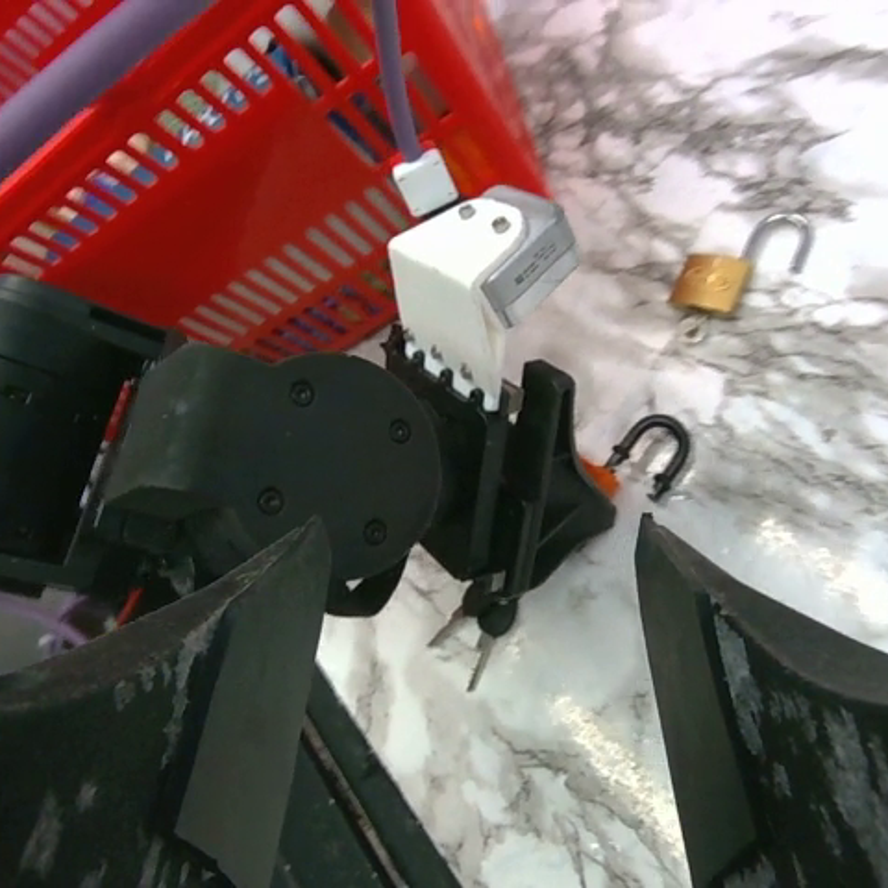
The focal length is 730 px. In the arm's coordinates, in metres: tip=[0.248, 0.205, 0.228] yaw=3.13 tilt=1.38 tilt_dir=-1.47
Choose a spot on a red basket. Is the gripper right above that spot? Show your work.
Red basket: at (215, 202)
Going straight down, the gripper lands at: (734, 689)
Error right in the image ≈ -0.195 m
Error up in the image ≈ 0.241 m
Image right, in the arm's axes = (cos(yaw), sin(yaw)) = (cos(3.13), sin(3.13)) = (-1.000, 0.012)
Image up, in the arm's axes = (-sin(yaw), cos(yaw)) = (-0.012, -1.000)
Move = error right × image right + error up × image up = -0.195 × (-1.000, 0.012) + 0.241 × (-0.012, -1.000) = (0.192, -0.243) m
Target = tip + move = (0.248, 0.205) + (0.192, -0.243) = (0.440, -0.038) m
Distance to move = √(0.192² + (-0.243)²) = 0.310 m
Lined up (within 0.02 m)? 0.310 ≥ 0.02, so no
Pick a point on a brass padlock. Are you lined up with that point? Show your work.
Brass padlock: at (713, 282)
Going straight down, the gripper lands at: (734, 689)
Error right in the image ≈ 0.024 m (measured parallel to the ground, though from here the point appears left of the landing spot)
Error up in the image ≈ 0.201 m
Image right, in the arm's axes = (cos(yaw), sin(yaw)) = (cos(3.13), sin(3.13)) = (-1.000, 0.012)
Image up, in the arm's axes = (-sin(yaw), cos(yaw)) = (-0.012, -1.000)
Move = error right × image right + error up × image up = 0.024 × (-1.000, 0.012) + 0.201 × (-0.012, -1.000) = (-0.026, -0.201) m
Target = tip + move = (0.248, 0.205) + (-0.026, -0.201) = (0.222, 0.004) m
Distance to move = √((-0.026)² + (-0.201)²) = 0.203 m
Lined up (within 0.02 m)? 0.203 ≥ 0.02, so no
